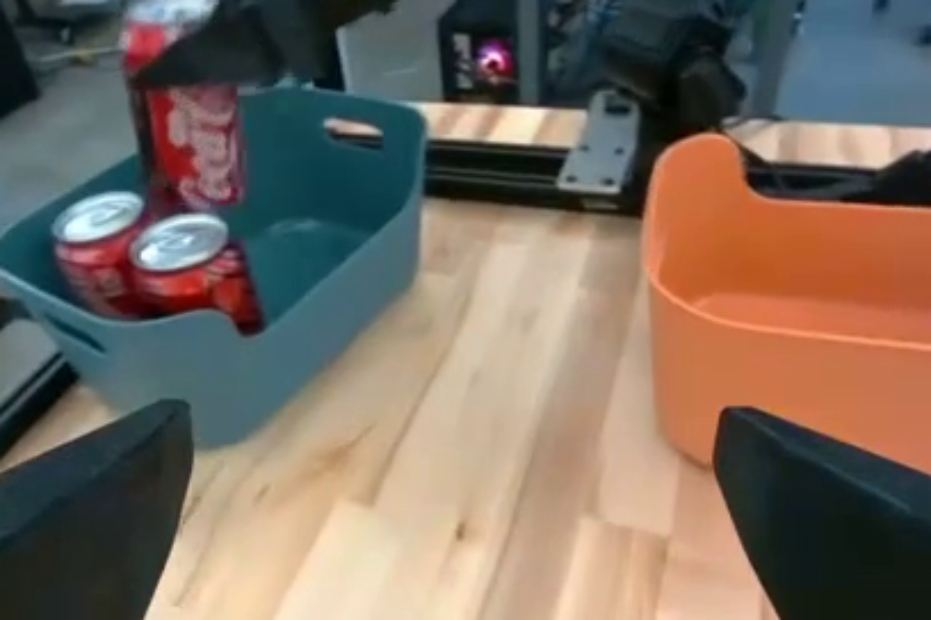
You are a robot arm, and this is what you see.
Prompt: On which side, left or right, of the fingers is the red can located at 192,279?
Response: left

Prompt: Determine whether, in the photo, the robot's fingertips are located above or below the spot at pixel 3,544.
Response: above

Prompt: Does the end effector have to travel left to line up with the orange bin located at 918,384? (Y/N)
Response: N

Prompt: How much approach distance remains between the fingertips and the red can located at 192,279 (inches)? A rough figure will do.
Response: approximately 12 inches

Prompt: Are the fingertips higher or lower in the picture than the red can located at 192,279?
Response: lower

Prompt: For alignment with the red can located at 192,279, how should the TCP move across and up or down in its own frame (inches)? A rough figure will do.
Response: left by 5 inches, down by 3 inches

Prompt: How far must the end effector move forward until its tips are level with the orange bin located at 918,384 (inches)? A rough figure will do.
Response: approximately 7 inches

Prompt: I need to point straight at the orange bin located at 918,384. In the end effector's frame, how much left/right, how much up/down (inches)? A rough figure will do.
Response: right by 9 inches, down by 3 inches

